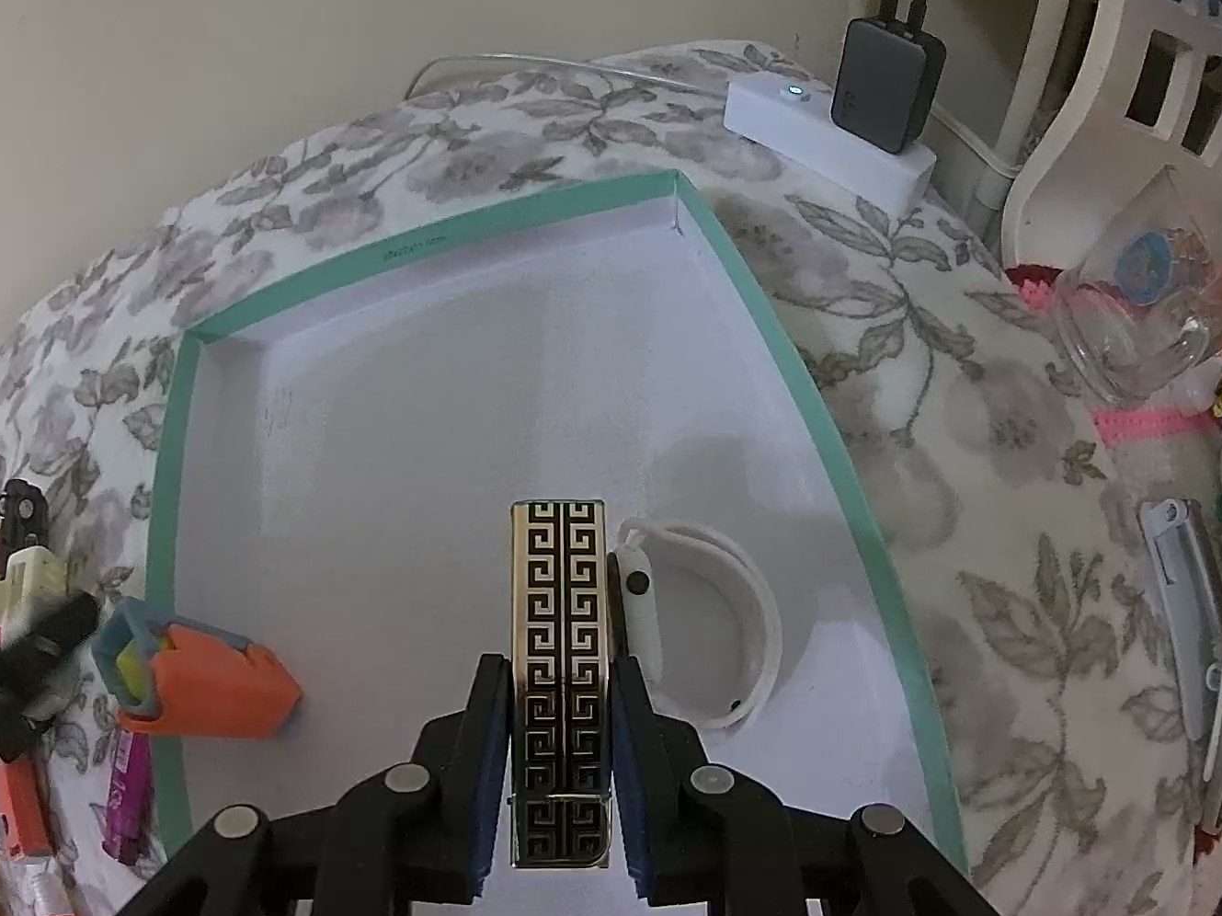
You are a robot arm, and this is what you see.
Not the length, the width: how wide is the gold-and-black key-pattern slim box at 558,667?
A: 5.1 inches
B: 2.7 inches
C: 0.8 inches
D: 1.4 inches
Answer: C: 0.8 inches
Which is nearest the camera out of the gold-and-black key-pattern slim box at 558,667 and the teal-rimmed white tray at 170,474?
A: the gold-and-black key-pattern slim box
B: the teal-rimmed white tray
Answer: A: the gold-and-black key-pattern slim box
